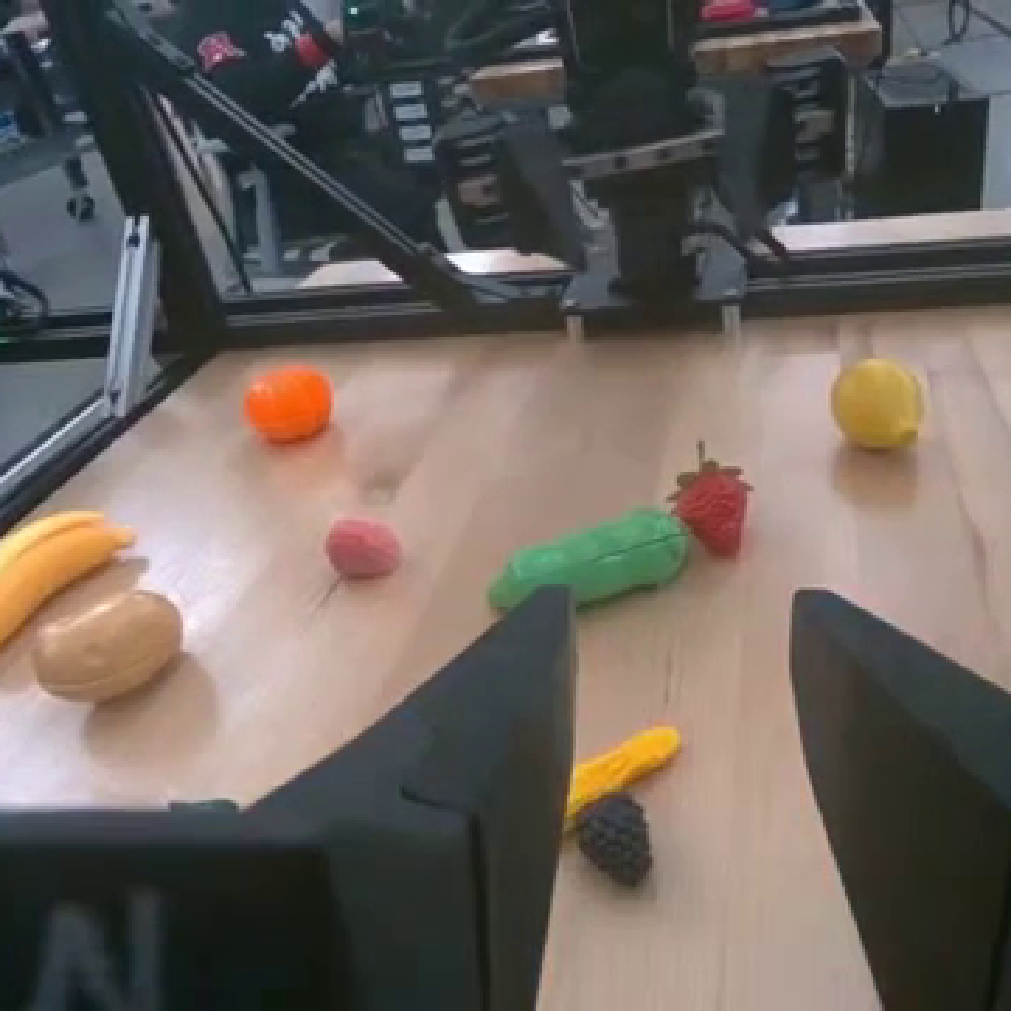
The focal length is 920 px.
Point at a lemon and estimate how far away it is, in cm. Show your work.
Location: (874, 397)
Edges: (832, 404), (922, 404)
Size in the image = 922 - 832 = 90 px
Real size ~ 4.3 cm
Distance from the camera = focal length * real size / size in the image = 920 * 4.3 / 90 = 44.0 cm
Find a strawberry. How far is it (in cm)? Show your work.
Location: (706, 501)
Edges: (696, 534), (737, 467)
Size in the image = sqrt((737 - 696)**2 + (534 - 467)**2) = 79 px
Real size ~ 3.6 cm
Distance from the camera = focal length * real size / size in the image = 920 * 3.6 / 79 = 41.9 cm
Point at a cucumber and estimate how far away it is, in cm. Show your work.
Location: (619, 557)
Edges: (489, 590), (687, 537)
Size in the image = sqrt((687 - 489)**2 + (590 - 537)**2) = 205 px
Real size ~ 8.9 cm
Distance from the camera = focal length * real size / size in the image = 920 * 8.9 / 205 = 39.9 cm
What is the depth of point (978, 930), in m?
0.065
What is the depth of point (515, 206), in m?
0.420
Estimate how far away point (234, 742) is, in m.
0.360
